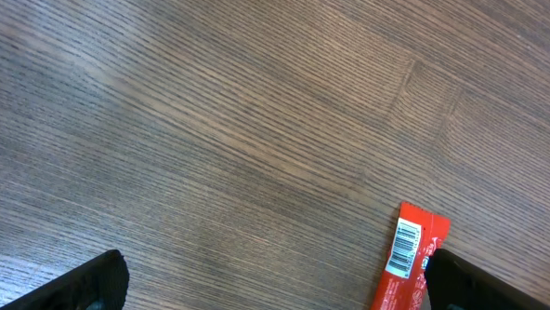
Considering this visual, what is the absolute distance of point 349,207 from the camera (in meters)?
0.176

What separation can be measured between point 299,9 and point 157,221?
0.139m

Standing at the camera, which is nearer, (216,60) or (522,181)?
(216,60)

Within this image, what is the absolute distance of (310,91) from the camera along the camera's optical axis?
0.560 feet

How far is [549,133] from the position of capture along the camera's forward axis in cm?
19.7

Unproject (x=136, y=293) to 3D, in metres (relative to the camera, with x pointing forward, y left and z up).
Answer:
(0.160, 0.074, -0.074)

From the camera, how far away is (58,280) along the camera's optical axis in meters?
0.072

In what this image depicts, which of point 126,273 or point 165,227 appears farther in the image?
point 165,227

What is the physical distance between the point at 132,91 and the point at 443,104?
0.179 m

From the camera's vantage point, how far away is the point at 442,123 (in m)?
0.184

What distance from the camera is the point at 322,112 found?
6.78 inches

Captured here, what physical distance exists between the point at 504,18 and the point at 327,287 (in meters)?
0.201

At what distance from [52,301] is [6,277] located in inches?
4.87

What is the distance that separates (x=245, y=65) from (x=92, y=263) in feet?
0.390

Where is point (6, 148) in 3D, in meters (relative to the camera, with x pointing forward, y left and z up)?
(0.148, 0.131, 0.003)

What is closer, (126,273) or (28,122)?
(126,273)

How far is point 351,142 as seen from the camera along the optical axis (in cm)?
17.5

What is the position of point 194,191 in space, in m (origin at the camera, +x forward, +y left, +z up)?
(0.163, 0.043, -0.020)

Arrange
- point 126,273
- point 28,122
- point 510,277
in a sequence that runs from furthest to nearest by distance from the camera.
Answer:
point 510,277 > point 28,122 > point 126,273

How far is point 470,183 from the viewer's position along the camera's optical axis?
0.619ft

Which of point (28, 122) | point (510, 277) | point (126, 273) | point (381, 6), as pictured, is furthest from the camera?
point (510, 277)

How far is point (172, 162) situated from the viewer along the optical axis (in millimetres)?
160

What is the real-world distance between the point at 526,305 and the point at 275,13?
6.30 inches
